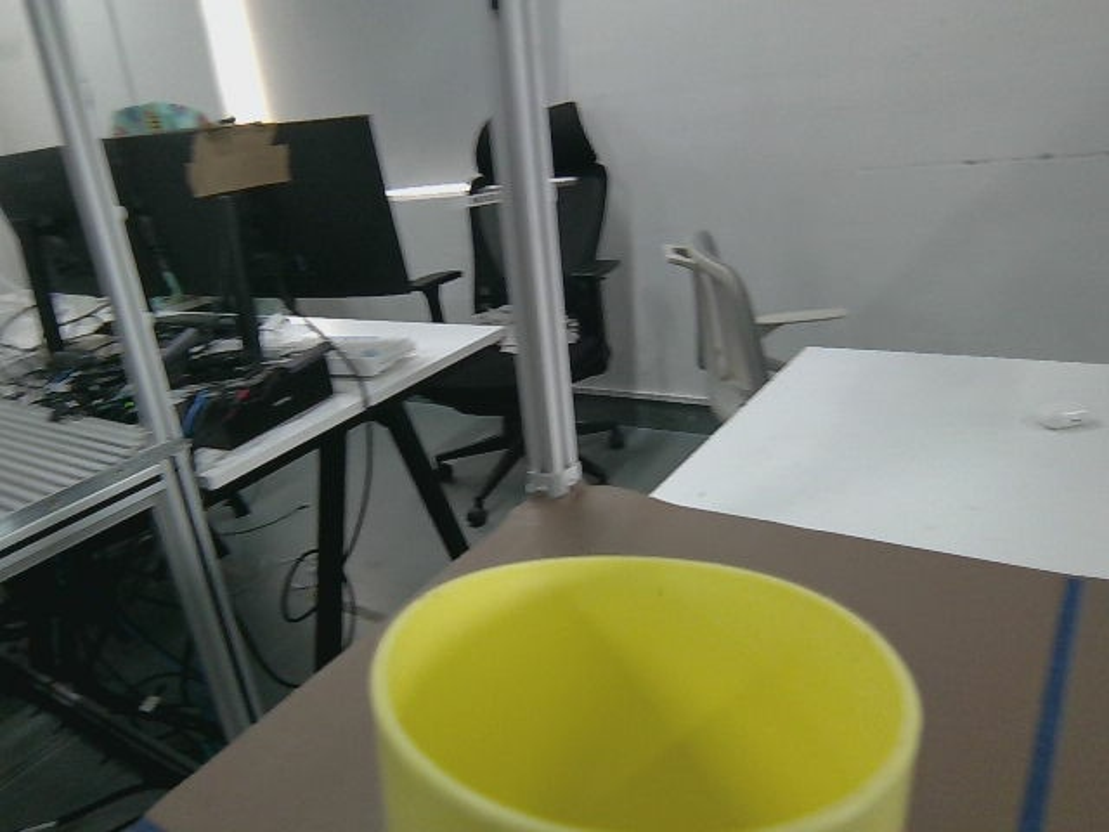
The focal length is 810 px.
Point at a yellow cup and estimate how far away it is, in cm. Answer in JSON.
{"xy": [564, 694], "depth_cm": 14.5}
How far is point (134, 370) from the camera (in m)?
0.998
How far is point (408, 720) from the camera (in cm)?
11.7
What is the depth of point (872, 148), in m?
2.229
